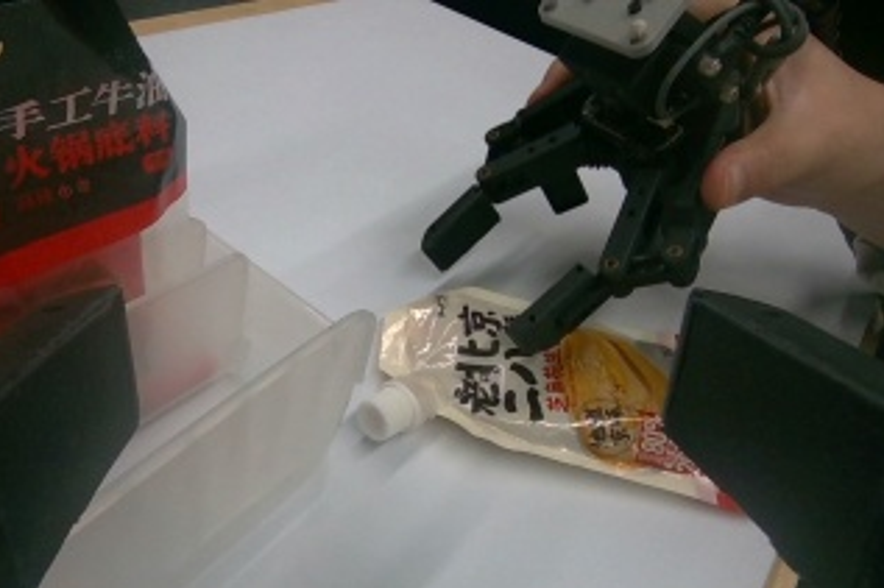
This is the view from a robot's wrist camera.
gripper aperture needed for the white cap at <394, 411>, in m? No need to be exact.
The width across the white cap at <394, 411> works out to 0.02 m.
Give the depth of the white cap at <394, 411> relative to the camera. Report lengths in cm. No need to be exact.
Measured from the camera, the white cap at <394, 411> is 22 cm away.
